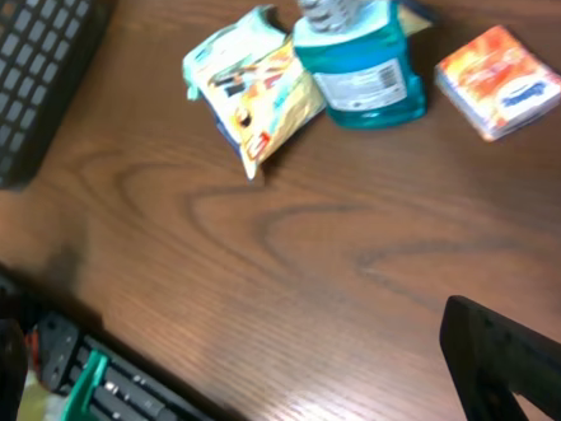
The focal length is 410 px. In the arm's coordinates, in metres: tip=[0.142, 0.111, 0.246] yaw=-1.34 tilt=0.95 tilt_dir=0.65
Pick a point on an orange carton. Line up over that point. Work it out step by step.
Orange carton: pixel (496, 82)
Going straight down, the gripper lands at: (395, 361)
Error right in the picture ~ 0.104 m
Error up in the picture ~ 0.187 m
Picture right, in the arm's axes = (cos(yaw), sin(yaw)) = (cos(-1.34), sin(-1.34)) = (0.229, -0.973)
Picture up, in the arm's axes = (-sin(yaw), cos(yaw)) = (0.973, 0.229)
Move = error right * picture right + error up * picture up = 0.104 * (0.229, -0.973) + 0.187 * (0.973, 0.229) = (0.206, -0.058) m
Goal = tip + move = (0.142, 0.111) + (0.206, -0.058) = (0.348, 0.053) m
Distance to move = sqrt(0.206**2 + (-0.058)**2) = 0.214 m
Lined up before the move (within 0.02 m)? 0.214 >= 0.02, so no
